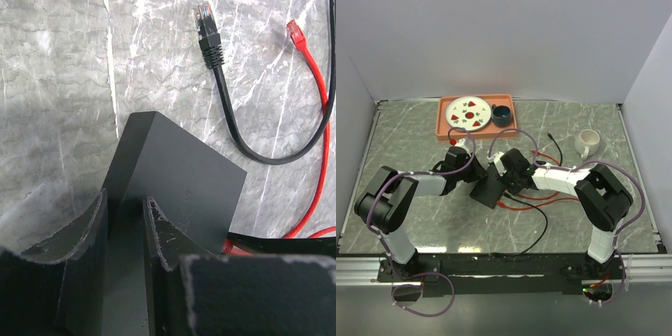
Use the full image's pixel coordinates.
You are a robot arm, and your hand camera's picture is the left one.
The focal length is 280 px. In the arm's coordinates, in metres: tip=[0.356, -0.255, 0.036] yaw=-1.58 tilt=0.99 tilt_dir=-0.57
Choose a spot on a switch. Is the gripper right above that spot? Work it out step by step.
Switch: pixel (187, 183)
Where the gripper would land: (129, 202)
Error right in the image ≈ 0.042 m
Error up in the image ≈ 0.006 m
Image right, in the arm's axes = (cos(yaw), sin(yaw)) = (cos(-1.58), sin(-1.58)) = (-0.009, -1.000)
Image up, in the arm's axes = (-sin(yaw), cos(yaw)) = (1.000, -0.009)
Move = error right × image right + error up × image up = 0.042 × (-0.009, -1.000) + 0.006 × (1.000, -0.009) = (0.006, -0.042) m
Target = tip + move = (0.356, -0.255) + (0.006, -0.042) = (0.362, -0.297) m
Length of the move = √(0.006² + (-0.042)²) = 0.042 m
Lined up (within 0.02 m)? 0.042 ≥ 0.02, so no
